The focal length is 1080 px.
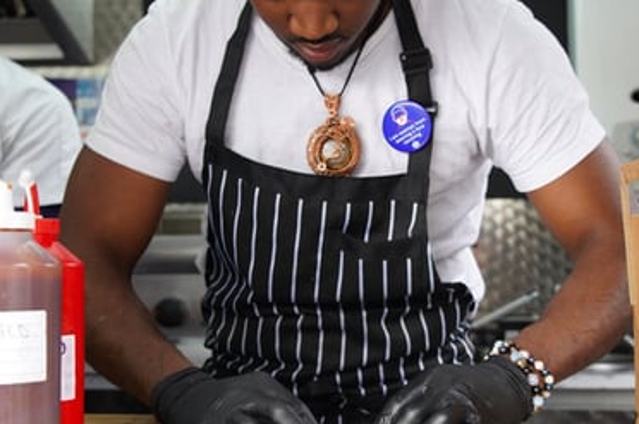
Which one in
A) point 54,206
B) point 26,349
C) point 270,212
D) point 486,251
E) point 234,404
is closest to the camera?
point 26,349

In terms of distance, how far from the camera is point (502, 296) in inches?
146

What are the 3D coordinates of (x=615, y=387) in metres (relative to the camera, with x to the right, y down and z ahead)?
(0.81, 0.48, 2.92)

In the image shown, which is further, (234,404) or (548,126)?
(548,126)

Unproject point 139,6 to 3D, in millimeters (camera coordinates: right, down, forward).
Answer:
(-635, -729, 3870)

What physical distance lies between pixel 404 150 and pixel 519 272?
7.06 feet

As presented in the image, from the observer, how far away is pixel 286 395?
4.12ft

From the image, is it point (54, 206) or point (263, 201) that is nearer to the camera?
point (263, 201)

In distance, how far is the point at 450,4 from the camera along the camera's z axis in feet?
5.76

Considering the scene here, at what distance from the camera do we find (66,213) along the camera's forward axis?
5.90 feet

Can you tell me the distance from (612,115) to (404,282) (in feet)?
6.81

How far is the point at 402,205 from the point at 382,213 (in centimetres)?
3

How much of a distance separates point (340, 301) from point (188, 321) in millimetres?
1769

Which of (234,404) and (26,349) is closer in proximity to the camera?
(26,349)

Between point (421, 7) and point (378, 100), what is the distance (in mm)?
178

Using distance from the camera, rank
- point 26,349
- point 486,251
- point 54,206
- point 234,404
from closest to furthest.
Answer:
point 26,349
point 234,404
point 54,206
point 486,251

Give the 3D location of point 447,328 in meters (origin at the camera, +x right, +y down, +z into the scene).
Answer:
(0.21, 0.19, 1.73)

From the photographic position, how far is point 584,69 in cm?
352

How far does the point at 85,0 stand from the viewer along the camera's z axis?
354 centimetres

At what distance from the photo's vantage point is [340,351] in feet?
5.45

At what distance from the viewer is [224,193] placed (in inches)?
67.2

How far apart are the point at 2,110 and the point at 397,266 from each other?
1386 mm

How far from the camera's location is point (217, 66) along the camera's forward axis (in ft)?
5.75
